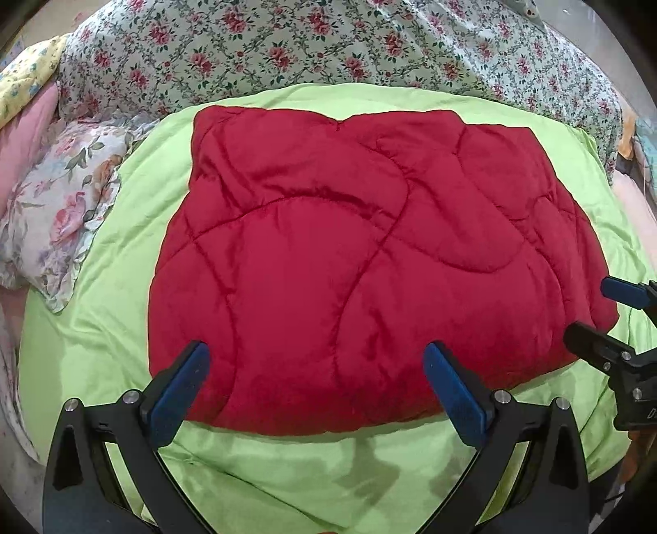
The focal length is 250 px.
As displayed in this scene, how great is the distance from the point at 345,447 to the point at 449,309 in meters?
0.147

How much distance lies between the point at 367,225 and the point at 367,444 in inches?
7.17

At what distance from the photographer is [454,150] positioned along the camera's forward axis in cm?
20.4

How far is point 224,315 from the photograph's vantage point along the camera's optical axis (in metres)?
0.148

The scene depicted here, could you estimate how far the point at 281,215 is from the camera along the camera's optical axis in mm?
175

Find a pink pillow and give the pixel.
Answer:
(22, 136)

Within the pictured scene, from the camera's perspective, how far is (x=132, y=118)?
36.7 centimetres

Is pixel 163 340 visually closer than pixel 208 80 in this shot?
Yes

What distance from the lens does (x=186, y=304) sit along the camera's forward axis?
0.152 meters

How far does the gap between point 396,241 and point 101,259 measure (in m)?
0.398

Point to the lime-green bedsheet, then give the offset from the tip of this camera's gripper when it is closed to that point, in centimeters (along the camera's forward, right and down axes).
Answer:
(102, 321), offset (10.3, -27.5, 3.2)

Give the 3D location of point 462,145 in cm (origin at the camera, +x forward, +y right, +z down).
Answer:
(20.6, 14.8, -12.6)

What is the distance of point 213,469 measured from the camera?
165 mm

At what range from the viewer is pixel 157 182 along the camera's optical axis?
331 mm

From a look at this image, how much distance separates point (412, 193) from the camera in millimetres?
179

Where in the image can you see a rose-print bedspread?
[328,44]

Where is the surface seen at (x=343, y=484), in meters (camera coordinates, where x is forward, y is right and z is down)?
(0.161, 0.023, 0.189)

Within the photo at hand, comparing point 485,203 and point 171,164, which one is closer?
point 485,203

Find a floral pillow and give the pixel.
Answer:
[61,209]

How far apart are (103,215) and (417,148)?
1.560 ft

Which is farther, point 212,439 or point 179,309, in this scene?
point 212,439

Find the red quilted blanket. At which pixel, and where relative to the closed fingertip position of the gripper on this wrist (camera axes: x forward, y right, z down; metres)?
(369, 255), offset (0.026, 0.033, -0.043)
